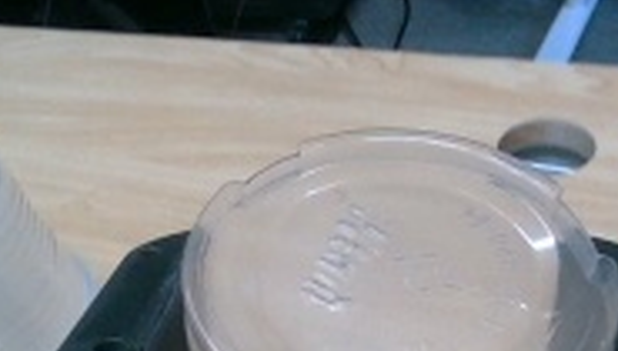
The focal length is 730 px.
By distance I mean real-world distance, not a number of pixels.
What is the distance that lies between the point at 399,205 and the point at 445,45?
66.17 inches

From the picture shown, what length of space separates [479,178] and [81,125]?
1.430 ft

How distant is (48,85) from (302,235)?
50.5 cm

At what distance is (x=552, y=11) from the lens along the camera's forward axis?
5.773ft

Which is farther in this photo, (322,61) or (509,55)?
(509,55)

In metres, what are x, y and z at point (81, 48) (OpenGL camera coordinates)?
(-0.181, 0.100, -0.592)

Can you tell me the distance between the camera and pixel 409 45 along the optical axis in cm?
175.3

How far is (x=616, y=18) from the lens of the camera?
1650 millimetres

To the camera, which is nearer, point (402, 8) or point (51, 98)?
point (51, 98)

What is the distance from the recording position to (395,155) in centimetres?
10.7

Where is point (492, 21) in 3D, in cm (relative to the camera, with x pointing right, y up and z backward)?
(43.5, 35.9, -176.7)

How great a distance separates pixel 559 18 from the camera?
5.446 ft

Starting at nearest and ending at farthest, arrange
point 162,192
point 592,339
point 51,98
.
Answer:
point 592,339, point 162,192, point 51,98

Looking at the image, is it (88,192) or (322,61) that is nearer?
(88,192)

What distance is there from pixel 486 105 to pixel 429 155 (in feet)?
1.095

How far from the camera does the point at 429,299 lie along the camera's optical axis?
8.6 centimetres

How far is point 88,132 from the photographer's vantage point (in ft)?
1.598

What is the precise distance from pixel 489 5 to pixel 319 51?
1432 mm

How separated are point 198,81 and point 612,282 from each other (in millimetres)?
449

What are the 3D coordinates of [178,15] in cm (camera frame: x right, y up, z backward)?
(-28.8, 35.0, -165.0)

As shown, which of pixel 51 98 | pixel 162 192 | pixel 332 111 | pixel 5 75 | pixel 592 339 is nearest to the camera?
pixel 592 339

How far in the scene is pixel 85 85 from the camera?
53.9cm

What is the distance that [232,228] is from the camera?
0.092 meters
